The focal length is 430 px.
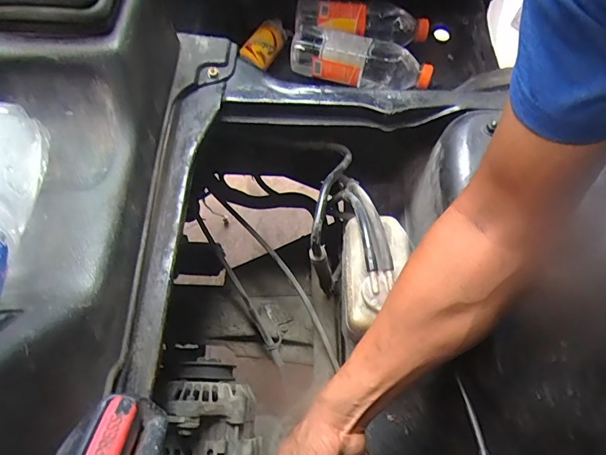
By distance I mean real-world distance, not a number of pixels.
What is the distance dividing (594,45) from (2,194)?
0.37 meters

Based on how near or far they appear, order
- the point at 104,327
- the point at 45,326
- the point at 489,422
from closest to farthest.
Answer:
the point at 45,326 → the point at 104,327 → the point at 489,422

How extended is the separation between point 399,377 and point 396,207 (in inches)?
11.34

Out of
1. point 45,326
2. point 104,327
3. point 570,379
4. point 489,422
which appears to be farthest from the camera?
point 489,422

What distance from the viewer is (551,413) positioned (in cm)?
42.3

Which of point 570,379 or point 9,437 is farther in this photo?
point 570,379

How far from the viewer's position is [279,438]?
0.59m

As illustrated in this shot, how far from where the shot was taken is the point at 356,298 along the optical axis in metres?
0.47

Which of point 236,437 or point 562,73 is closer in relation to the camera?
point 562,73

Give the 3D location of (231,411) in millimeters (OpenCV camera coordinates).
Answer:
(-69, 177, 413)

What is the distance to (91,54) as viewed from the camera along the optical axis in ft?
1.17

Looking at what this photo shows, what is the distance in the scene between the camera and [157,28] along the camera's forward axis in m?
0.45

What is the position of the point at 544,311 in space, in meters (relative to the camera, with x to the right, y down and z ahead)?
(0.239, 0.083, 0.426)

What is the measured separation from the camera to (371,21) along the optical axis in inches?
31.03

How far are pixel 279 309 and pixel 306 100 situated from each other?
1.148ft

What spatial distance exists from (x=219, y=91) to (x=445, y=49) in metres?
0.55

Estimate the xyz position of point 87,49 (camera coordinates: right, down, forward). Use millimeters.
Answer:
(-177, -147, 355)

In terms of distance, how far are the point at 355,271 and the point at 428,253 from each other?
0.11 meters

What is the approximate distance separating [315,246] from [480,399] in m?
0.24

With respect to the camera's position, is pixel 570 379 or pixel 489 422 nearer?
pixel 570 379

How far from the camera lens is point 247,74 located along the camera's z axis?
49.3 cm

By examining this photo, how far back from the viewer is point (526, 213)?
1.055ft

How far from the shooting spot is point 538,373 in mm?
420
